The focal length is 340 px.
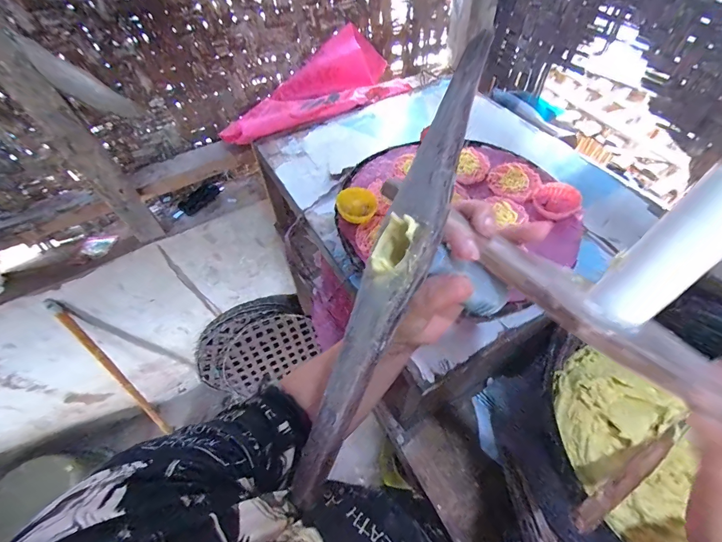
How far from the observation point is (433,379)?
413mm

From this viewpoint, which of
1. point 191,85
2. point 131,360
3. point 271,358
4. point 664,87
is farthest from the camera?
point 271,358

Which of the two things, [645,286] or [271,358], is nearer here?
[645,286]

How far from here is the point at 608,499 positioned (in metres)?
0.41

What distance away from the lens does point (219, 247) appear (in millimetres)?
966

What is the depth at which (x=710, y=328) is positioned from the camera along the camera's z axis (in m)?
0.55

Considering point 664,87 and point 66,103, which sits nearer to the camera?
point 66,103

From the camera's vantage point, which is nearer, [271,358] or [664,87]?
[664,87]

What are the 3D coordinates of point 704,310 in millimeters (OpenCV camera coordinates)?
(559, 64, 555)

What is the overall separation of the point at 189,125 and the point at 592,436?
1.04 m

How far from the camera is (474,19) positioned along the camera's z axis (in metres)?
0.91

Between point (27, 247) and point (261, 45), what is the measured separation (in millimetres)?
718

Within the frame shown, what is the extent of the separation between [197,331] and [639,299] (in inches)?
47.67

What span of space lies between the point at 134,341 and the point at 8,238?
1.419 ft

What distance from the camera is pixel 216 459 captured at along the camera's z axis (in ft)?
0.79

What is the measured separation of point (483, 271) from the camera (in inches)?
8.86

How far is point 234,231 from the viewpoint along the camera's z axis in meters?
0.96

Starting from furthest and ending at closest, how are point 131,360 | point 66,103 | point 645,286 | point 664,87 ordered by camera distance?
1. point 131,360
2. point 664,87
3. point 66,103
4. point 645,286

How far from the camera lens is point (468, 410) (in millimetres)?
617

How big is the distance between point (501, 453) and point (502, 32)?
1042 mm

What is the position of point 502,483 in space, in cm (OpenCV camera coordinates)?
(22.8, 34.1, 54.7)

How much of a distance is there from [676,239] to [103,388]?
146.7cm

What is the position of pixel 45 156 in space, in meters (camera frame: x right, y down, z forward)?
(-0.671, -0.243, 0.724)
